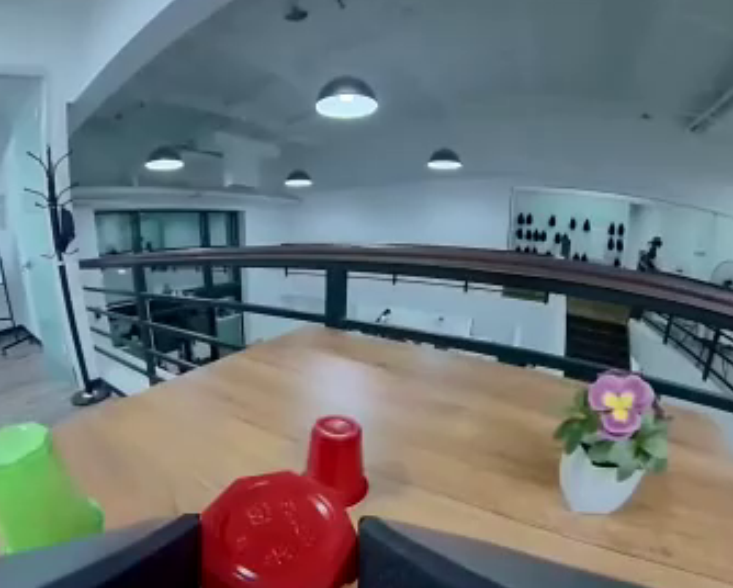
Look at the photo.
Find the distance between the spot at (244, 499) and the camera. 7.9 centimetres or so.
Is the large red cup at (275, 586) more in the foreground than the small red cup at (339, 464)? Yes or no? Yes
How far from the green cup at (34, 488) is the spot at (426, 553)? That's roughly 19.4 centimetres.
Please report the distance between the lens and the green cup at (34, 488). I'd estimate 9.8 centimetres.
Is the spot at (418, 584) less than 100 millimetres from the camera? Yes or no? Yes
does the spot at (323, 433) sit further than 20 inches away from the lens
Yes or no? No
